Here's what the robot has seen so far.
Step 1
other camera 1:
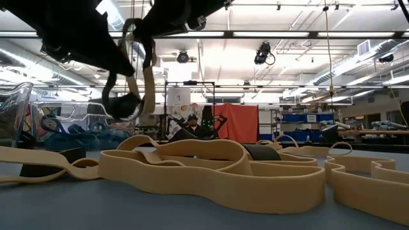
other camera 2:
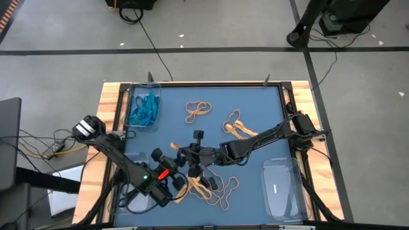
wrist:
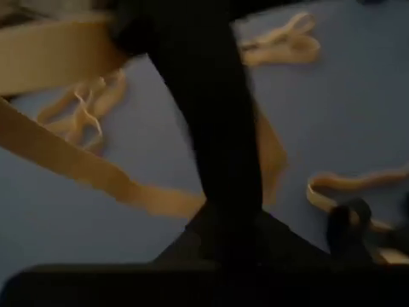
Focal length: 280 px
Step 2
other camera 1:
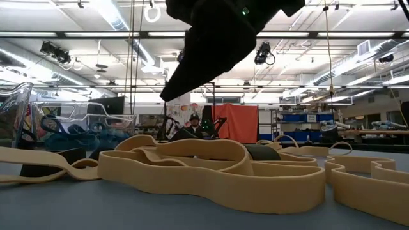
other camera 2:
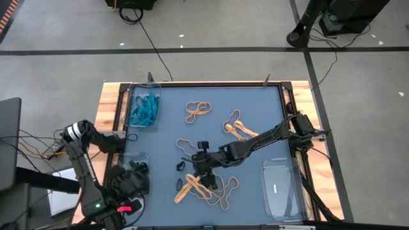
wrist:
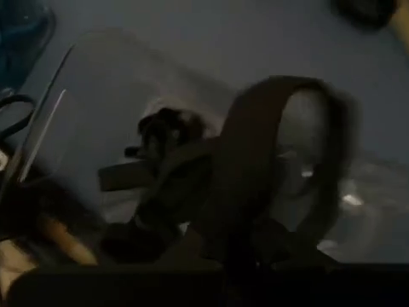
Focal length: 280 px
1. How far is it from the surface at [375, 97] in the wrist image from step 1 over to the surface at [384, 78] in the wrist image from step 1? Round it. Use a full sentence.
The distance separating the surface at [375, 97] in the wrist image from step 1 and the surface at [384, 78] in the wrist image from step 1 is roughly 4 cm.
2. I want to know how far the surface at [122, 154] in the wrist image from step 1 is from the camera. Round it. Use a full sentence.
The distance from the camera to the surface at [122, 154] in the wrist image from step 1 is 31 cm.
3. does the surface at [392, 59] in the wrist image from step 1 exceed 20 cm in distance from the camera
yes
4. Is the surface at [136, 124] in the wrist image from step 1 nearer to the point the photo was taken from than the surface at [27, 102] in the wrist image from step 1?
yes
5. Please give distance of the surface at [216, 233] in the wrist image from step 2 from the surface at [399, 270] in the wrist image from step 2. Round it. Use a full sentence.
The surface at [399, 270] in the wrist image from step 2 lies at a distance from the surface at [216, 233] in the wrist image from step 2 of about 4 cm.
